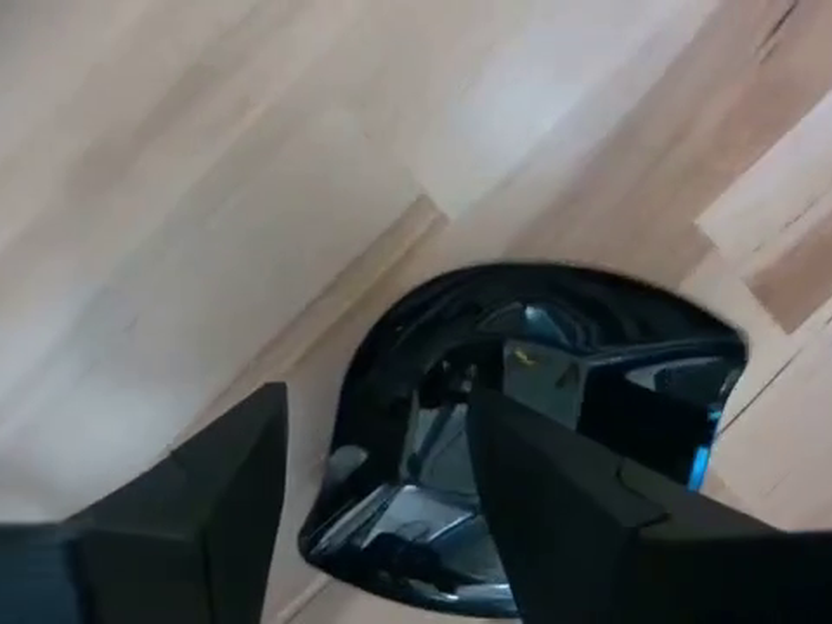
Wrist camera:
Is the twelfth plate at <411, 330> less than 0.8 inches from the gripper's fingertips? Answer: nope
